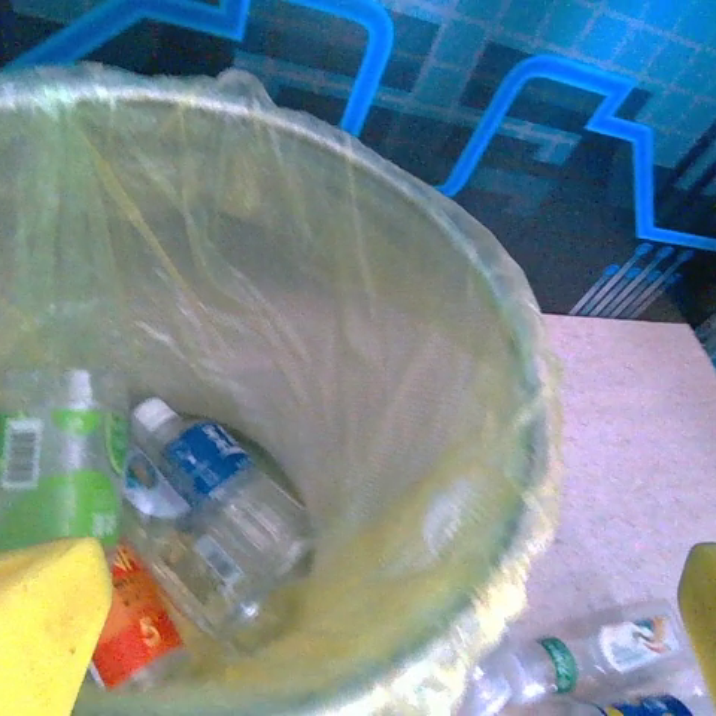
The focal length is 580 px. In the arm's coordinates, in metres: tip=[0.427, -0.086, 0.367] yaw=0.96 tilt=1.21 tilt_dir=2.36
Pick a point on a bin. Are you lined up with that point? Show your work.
Bin: pixel (191, 234)
Going straight down, the gripper lands at: (273, 673)
Error right in the picture: about -0.062 m
Error up in the picture: about 0.225 m
Picture right, in the arm's axes = (cos(yaw), sin(yaw)) = (cos(0.96), sin(0.96)) = (0.574, 0.819)
Picture up, in the arm's axes = (-sin(yaw), cos(yaw)) = (-0.819, 0.574)
Move = error right * picture right + error up * picture up = -0.062 * (0.574, 0.819) + 0.225 * (-0.819, 0.574) = (-0.220, 0.078) m
New position = tip + move = (0.427, -0.086) + (-0.220, 0.078) = (0.207, -0.008) m
Length of the move = sqrt((-0.220)^2 + 0.078^2) = 0.233 m
Lined up (within 0.02 m)? 0.233 >= 0.02, so no
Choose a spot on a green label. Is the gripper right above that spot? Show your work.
Green label: pixel (75, 503)
Going straight down, the gripper lands at: (273, 673)
Error right in the picture: about -0.082 m
Error up in the picture: about 0.096 m
Picture right, in the arm's axes = (cos(yaw), sin(yaw)) = (cos(0.96), sin(0.96)) = (0.574, 0.819)
Picture up, in the arm's axes = (-sin(yaw), cos(yaw)) = (-0.819, 0.574)
Move = error right * picture right + error up * picture up = -0.082 * (0.574, 0.819) + 0.096 * (-0.819, 0.574) = (-0.126, -0.012) m
New position = tip + move = (0.427, -0.086) + (-0.126, -0.012) = (0.301, -0.098) m
Length of the move = sqrt((-0.126)^2 + (-0.012)^2) = 0.127 m
Lined up (within 0.02 m)? 0.127 >= 0.02, so no
